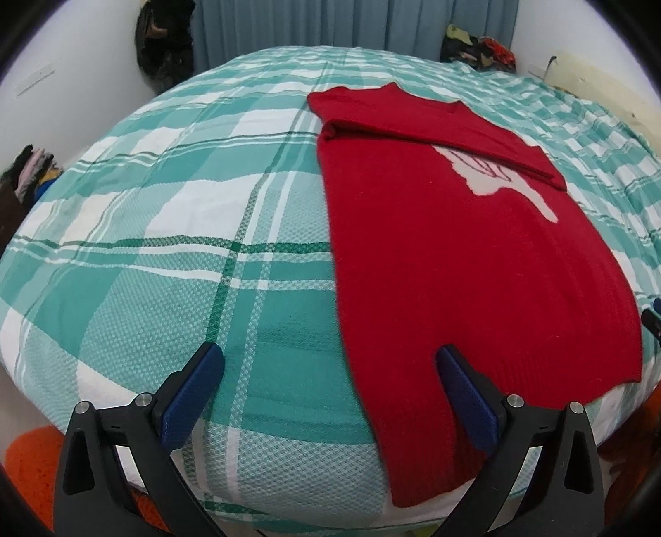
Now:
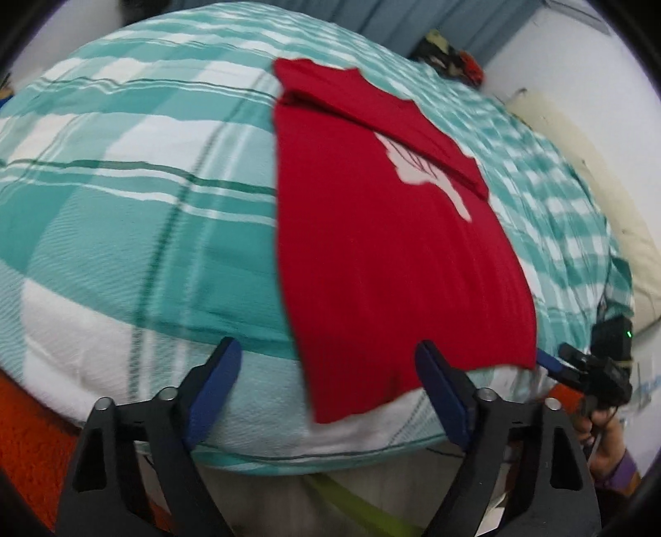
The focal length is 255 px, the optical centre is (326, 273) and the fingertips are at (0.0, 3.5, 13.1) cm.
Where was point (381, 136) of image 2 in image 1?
[440, 148]
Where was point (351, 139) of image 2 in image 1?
[408, 160]
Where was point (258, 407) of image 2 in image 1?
[329, 491]
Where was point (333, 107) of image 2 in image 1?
[380, 129]
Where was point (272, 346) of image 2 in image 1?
[343, 431]
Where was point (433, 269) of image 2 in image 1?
[526, 293]
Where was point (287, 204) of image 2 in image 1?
[345, 256]
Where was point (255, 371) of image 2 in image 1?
[326, 460]
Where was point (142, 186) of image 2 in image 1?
[184, 262]
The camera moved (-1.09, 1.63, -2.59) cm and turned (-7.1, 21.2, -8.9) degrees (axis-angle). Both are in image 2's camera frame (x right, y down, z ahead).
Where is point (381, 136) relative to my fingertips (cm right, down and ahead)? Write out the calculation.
Same point in image 1: (440, 148)
Lens distortion: too large to triangulate
Depth by eye ≈ 26.7 cm
Right of the camera ≈ 6.5 cm
Down from the camera ≈ -16.3 cm
From the fingertips = (right, down, depth) - fingertips = (6.5, -16.3, 26.7) - (0.0, 3.5, 13.1) = (6.5, -19.8, 13.6) cm
Would closing now pinch that exact spot? no
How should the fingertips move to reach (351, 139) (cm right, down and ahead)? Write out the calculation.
Same point in image 1: (408, 160)
Lens distortion: too large to triangulate
Depth by eye ≈ 23.1 cm
Right of the camera ≈ 2.6 cm
Down from the camera ≈ -13.5 cm
From the fingertips = (right, down, depth) - fingertips = (2.6, -13.5, 23.1) - (0.0, 3.5, 13.1) = (2.6, -17.0, 10.0) cm
Would closing now pinch that exact spot? no
